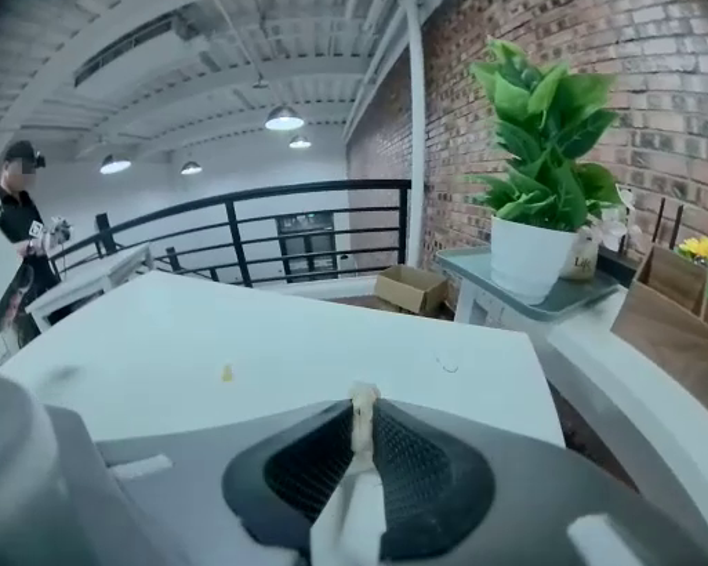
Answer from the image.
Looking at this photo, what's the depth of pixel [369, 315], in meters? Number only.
0.224
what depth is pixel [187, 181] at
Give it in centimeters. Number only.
462.9
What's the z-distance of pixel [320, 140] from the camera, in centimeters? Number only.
500.3
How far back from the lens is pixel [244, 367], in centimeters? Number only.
16.0
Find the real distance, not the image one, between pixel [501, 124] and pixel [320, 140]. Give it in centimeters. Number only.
617.9
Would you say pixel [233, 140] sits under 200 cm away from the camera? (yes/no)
no
